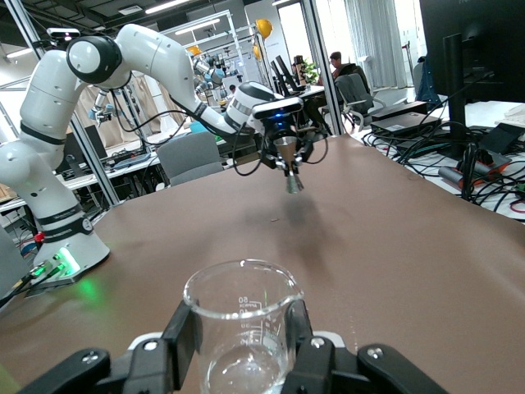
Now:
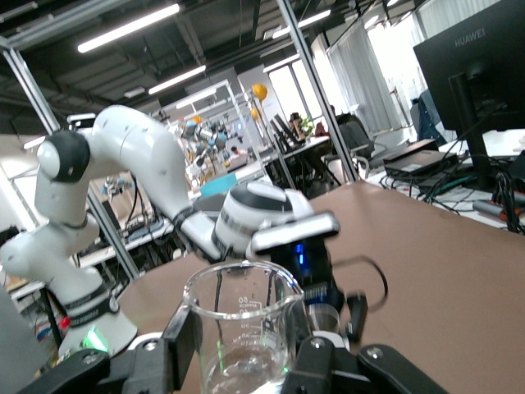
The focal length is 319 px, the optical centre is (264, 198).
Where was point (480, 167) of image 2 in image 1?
[455, 134]
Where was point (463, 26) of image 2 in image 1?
out of view
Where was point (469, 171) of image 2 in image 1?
[445, 138]
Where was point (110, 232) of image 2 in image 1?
[92, 159]
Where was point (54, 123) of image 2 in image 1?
[33, 34]
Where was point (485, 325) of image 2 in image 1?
[410, 275]
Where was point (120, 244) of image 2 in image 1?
[103, 172]
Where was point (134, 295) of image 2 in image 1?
[111, 221]
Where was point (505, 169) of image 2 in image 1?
[477, 139]
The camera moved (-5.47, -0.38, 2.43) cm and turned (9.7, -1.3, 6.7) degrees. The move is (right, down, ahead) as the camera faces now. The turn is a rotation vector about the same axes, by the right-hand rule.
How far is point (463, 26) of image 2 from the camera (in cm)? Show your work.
Same point in image 1: out of view, so can't triangulate
Depth ≈ 83.5 cm
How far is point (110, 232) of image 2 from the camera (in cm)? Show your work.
Same point in image 1: (92, 159)
Lens distortion: small
Corrected for the turn = (92, 159) rotated by (-9.7, 1.3, -6.7) degrees = (101, 233)
Parallax in x = 101 − 110 = -9 px, too small to triangulate
Depth ≈ 145.7 cm
